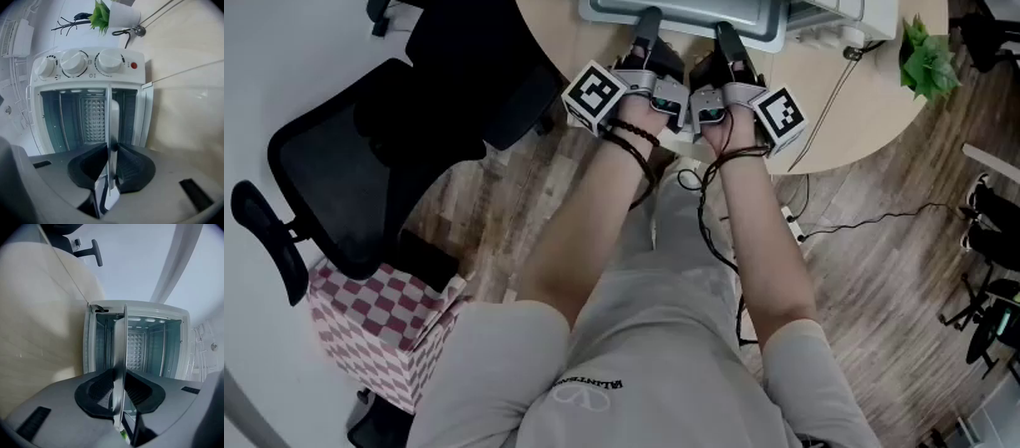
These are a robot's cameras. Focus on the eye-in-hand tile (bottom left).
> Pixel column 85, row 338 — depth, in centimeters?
The depth is 11.3 cm.
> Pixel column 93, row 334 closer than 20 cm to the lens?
yes
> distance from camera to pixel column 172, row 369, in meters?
0.132 m from the camera.
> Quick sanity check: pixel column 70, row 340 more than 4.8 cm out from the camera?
yes
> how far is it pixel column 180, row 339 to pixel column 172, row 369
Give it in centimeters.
Around 9.2 cm, point to point.
